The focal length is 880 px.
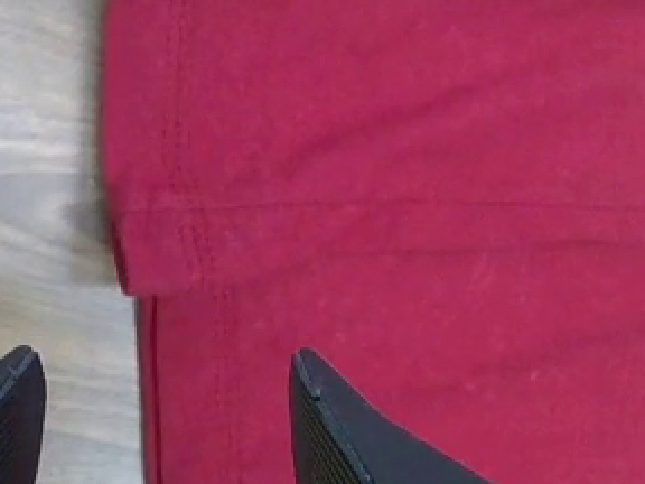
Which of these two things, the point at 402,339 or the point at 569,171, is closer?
the point at 402,339

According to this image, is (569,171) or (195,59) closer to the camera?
(195,59)

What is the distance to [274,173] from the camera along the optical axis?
0.24 m

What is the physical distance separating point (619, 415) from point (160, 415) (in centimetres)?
16.4

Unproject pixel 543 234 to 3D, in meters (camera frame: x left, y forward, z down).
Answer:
(-0.068, 0.286, -0.002)

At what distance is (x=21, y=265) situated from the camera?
0.705 ft

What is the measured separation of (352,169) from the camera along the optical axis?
0.818ft

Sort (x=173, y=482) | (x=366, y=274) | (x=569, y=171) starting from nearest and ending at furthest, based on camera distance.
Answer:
(x=173, y=482), (x=366, y=274), (x=569, y=171)

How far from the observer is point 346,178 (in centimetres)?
24.8

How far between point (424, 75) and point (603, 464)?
14.8 cm

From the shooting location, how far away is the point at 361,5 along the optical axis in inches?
9.79

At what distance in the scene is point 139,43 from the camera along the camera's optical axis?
0.22m

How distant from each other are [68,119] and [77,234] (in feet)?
0.10

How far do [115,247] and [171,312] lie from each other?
26 mm

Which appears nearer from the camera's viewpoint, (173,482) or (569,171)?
(173,482)

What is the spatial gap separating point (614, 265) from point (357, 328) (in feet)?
0.33

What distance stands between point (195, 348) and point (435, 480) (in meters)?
0.15

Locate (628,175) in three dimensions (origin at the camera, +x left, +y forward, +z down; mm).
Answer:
(-99, 303, -21)

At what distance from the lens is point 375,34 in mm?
251

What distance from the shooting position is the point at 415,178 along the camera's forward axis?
26.1 cm

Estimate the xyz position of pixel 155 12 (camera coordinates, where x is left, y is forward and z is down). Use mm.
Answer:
(42, 218, -58)

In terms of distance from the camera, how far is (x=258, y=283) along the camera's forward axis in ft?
0.79

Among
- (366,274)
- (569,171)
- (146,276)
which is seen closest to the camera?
(146,276)
